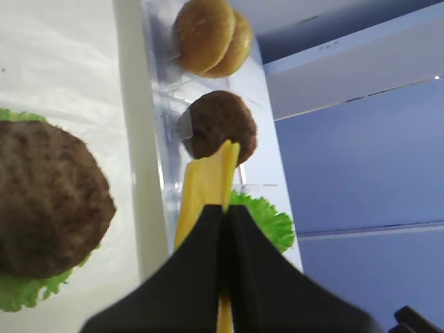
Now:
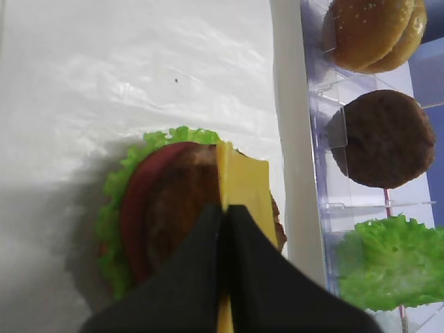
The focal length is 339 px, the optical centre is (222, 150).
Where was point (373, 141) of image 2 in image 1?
[212, 132]
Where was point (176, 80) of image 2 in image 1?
[4, 70]
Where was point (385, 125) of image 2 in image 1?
[220, 119]
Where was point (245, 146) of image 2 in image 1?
[86, 134]
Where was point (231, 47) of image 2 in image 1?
[71, 45]
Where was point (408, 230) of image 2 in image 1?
[239, 203]
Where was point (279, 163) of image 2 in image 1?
[125, 151]
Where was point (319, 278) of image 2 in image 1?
[162, 249]
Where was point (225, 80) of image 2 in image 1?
[64, 74]
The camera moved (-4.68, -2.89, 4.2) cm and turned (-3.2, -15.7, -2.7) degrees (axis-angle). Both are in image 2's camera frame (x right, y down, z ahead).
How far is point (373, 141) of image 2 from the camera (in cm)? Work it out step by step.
Same point in image 1: (212, 132)
Lens distortion: small
Without the rotation = (212, 132) rotated by (3.2, 15.7, 2.7) degrees = (308, 114)
Disparity in x = 308 - 373 = -65 px
Pixels from centre = 308 - 222 = 86 px
Depth = (focal length · move right - pixels from centre · move ahead) / disparity = (339 · (-4.68) - 86 · 4.2) / (-65) = (-1586.52 - 361.2) / (-65) = -1947.72 / (-65) = 30.0 cm
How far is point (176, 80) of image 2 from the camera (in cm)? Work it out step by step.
Same point in image 1: (4, 70)
Lens distortion: small
Without the rotation = (4, 70) rotated by (3.2, 15.7, 2.7) degrees = (120, 53)
Disparity in x = 120 - 176 = -56 px
Pixels from centre = 120 - 222 = -102 px
Depth = (focal length · move right - pixels from centre · move ahead) / disparity = (339 · (-4.68) - (-102) · 4.2) / (-56) = (-1586.52 - (-428.4)) / (-56) = -1158.12 / (-56) = 20.7 cm
